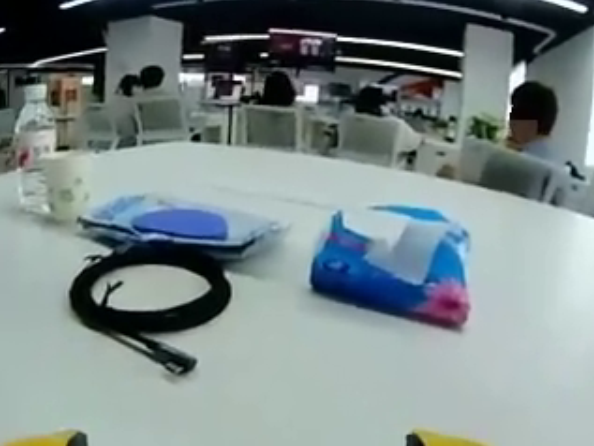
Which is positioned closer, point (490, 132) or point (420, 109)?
point (490, 132)

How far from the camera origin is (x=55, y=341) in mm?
215

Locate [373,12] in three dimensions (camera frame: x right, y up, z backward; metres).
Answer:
(1.183, 2.965, -4.937)

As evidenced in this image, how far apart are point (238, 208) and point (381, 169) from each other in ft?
2.150

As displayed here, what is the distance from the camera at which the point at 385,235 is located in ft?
1.033

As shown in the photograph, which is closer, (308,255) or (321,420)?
(321,420)

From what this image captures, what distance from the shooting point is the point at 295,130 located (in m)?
2.781

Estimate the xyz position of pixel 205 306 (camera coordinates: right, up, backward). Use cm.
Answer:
(-6.5, -6.0, -27.2)

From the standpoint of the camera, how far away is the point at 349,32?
5.071 metres

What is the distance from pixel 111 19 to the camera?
4.775 metres

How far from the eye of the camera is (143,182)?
692mm

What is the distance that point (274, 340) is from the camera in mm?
259

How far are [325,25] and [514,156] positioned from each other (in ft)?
13.732

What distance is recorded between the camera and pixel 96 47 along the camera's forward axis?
4.849 meters

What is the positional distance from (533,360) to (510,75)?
5535mm

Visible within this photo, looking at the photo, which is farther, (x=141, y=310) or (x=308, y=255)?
(x=308, y=255)

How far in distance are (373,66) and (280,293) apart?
556.7 centimetres

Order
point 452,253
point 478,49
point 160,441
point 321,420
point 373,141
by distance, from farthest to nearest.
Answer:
point 478,49, point 373,141, point 452,253, point 321,420, point 160,441

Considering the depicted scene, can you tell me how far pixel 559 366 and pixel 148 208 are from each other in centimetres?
46.4

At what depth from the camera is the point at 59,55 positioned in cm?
465.8

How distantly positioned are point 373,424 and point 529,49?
602.0 cm

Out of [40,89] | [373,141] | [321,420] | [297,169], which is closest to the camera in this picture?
[321,420]

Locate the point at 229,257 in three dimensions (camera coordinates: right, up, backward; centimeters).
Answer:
(-6.2, -3.2, -36.2)
